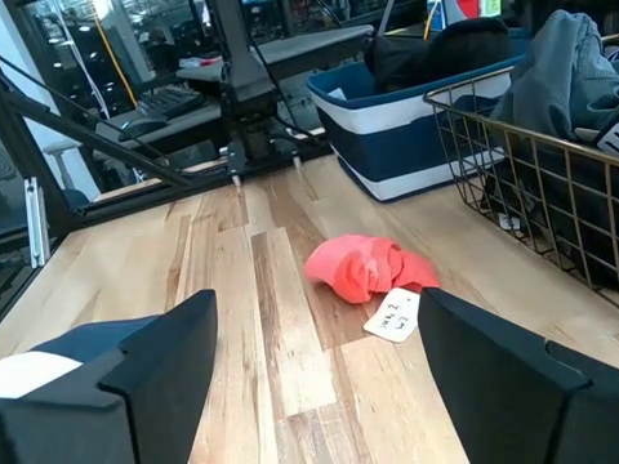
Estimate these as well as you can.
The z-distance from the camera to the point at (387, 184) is 49.8 cm.
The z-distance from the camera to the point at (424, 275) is 35.0 cm.
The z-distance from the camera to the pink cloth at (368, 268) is 34.2 cm.
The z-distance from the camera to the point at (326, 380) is 29.4 cm.
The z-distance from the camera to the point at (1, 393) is 24.5 cm.
